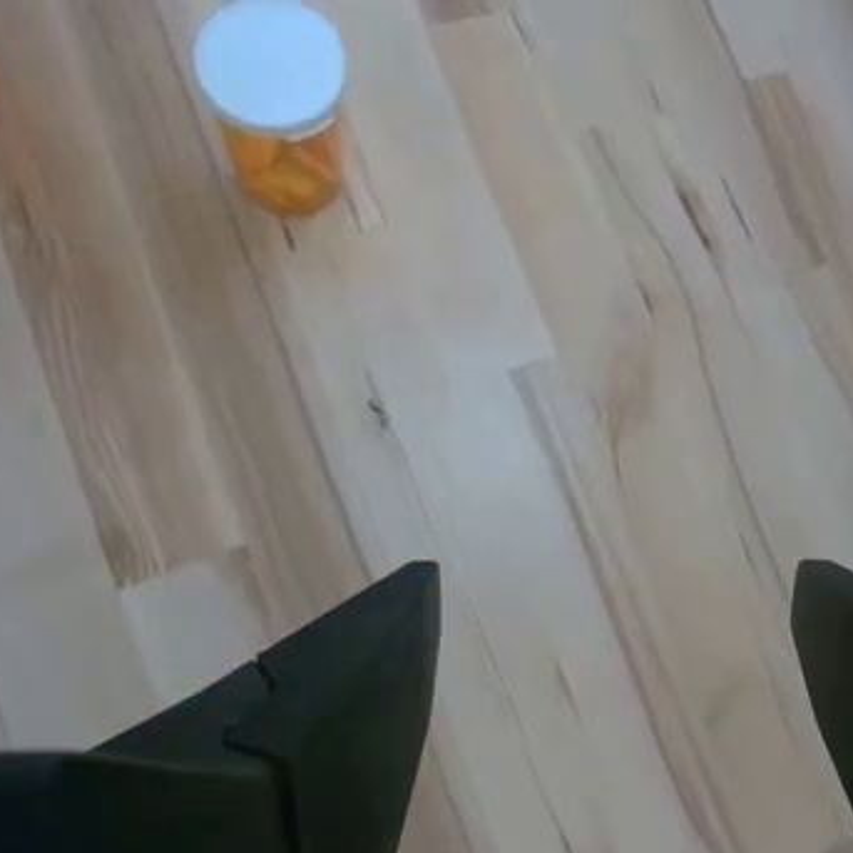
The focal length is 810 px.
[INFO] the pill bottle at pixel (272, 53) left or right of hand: Left
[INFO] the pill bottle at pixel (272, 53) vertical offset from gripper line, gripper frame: Up: 84 millimeters
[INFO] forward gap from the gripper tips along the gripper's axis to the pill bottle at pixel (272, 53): 176 millimeters
